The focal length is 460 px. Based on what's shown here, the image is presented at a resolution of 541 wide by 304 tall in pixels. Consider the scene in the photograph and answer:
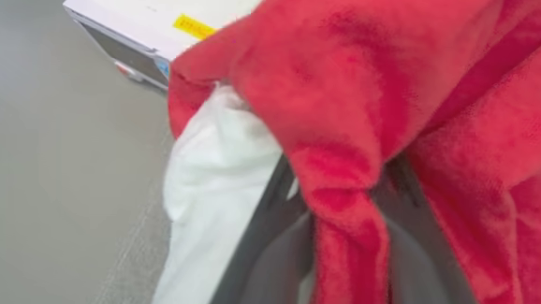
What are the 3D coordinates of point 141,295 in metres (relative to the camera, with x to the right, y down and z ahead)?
(-0.063, 0.071, 0.243)

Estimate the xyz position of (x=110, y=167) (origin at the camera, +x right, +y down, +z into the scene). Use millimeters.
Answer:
(-241, 22, 733)

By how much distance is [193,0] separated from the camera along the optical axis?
58.7cm

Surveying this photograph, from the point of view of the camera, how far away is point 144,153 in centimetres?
72.8

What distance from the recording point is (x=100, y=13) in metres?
0.612

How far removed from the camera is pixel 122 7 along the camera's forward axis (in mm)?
607

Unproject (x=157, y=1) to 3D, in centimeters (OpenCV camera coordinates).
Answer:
(-14.6, -19.8, 60.0)

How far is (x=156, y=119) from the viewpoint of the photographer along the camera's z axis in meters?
0.749

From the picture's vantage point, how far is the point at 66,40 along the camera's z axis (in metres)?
0.879

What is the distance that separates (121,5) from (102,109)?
23.1cm

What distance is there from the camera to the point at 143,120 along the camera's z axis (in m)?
0.755

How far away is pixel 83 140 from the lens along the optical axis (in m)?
0.770

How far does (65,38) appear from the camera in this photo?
2.894ft
